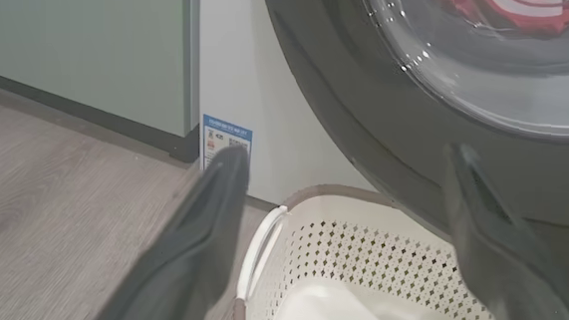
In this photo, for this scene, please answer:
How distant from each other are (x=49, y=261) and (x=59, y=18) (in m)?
0.31

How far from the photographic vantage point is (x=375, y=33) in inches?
18.89

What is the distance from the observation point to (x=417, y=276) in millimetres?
620

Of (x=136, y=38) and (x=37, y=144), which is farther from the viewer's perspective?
(x=37, y=144)

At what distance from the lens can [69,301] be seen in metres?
0.63

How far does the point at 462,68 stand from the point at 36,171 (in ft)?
2.09

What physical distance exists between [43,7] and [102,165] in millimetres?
252

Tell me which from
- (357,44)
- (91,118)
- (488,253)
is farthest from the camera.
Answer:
(91,118)

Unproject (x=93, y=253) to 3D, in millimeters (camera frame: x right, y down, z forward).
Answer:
(-246, 121, 687)

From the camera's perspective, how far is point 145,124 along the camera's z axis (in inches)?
29.13

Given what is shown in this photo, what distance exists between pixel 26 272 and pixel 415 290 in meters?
0.49

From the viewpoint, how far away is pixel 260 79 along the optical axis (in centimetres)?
59.3

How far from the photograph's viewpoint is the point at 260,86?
0.60m

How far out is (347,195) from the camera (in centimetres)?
57.8

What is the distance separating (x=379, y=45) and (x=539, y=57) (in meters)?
0.17

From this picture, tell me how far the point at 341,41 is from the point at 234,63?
158 mm

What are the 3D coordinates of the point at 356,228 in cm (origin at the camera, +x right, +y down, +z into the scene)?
(8.9, 8.5, 60.6)

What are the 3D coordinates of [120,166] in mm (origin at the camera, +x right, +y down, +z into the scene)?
(-253, 9, 811)

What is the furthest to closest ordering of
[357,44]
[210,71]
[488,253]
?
[210,71]
[357,44]
[488,253]

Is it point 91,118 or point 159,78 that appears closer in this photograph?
point 159,78

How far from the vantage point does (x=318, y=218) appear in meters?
0.60

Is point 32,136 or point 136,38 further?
point 32,136

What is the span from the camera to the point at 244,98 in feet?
2.04
